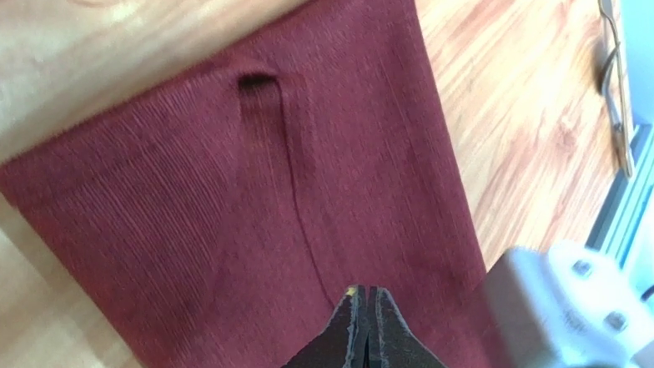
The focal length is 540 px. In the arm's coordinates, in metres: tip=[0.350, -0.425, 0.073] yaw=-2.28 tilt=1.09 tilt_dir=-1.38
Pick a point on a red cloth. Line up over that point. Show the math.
Red cloth: at (252, 192)
Where the gripper would land: (241, 276)
Offset right in the picture ≈ 0.004 m
Offset up in the picture ≈ 0.029 m
Picture right, in the arm's axes = (cos(yaw), sin(yaw)) = (cos(-2.28), sin(-2.28)) = (-0.651, -0.759)
Picture up, in the arm's axes = (-sin(yaw), cos(yaw)) = (0.759, -0.651)
Move = offset right × picture right + offset up × picture up = 0.004 × (-0.651, -0.759) + 0.029 × (0.759, -0.651) = (0.019, -0.022) m
Target = tip + move = (0.350, -0.425) + (0.019, -0.022) = (0.369, -0.447) m
Length of the move = √(0.019² + (-0.022)²) = 0.029 m
Already lined up (within 0.02 m)? 0.029 ≥ 0.02, so no
